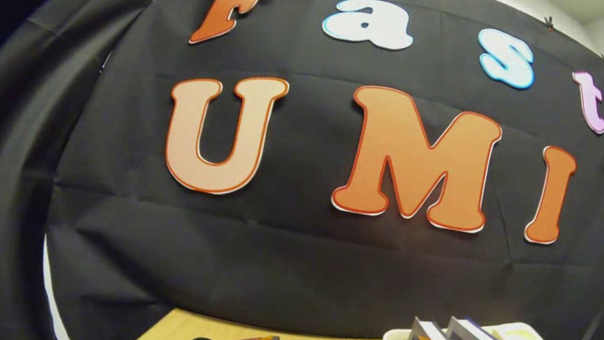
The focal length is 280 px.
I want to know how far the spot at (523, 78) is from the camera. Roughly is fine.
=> 39 centimeters
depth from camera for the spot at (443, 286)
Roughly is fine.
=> 36 centimeters
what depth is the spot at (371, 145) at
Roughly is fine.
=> 40 centimeters
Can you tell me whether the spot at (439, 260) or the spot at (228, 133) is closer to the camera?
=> the spot at (439, 260)
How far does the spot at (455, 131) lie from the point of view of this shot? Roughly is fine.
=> 39 centimeters
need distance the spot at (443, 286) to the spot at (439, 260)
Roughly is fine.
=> 6 centimeters
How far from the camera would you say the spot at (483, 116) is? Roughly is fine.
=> 39 centimeters
